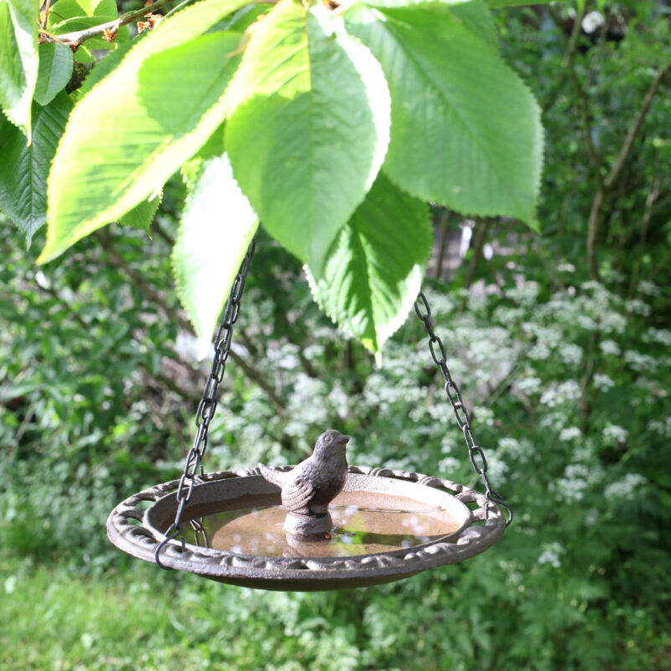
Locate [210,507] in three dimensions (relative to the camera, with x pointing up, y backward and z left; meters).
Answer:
(-0.31, -1.30, 0.23)

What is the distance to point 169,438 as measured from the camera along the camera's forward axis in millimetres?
4781

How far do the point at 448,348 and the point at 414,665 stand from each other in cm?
149

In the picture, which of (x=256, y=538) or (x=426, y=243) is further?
(x=256, y=538)

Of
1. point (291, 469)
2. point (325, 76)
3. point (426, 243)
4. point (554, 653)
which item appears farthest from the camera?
point (554, 653)

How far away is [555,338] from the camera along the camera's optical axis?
10.8ft

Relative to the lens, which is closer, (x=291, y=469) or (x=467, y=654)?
(x=291, y=469)

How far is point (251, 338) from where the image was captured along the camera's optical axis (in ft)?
14.1

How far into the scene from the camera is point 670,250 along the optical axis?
4.16 meters

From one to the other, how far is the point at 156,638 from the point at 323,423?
131 centimetres

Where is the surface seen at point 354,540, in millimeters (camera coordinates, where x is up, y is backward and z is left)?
(-315, -1098, -28)

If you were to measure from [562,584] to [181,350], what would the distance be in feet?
8.98

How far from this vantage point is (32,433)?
16.9 ft

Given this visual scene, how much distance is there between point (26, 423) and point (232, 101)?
483cm

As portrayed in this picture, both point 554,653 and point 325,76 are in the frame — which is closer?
point 325,76

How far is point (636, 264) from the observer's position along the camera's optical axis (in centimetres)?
434

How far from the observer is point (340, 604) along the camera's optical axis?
3.59 meters

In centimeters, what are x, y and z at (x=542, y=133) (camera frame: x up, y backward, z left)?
(9, -33, -10)

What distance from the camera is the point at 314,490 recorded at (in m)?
1.17

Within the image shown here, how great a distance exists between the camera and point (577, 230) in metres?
3.81

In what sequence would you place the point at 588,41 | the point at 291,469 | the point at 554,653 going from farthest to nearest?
the point at 588,41 > the point at 554,653 > the point at 291,469

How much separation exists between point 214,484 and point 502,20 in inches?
112

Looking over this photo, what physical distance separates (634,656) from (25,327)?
335 cm
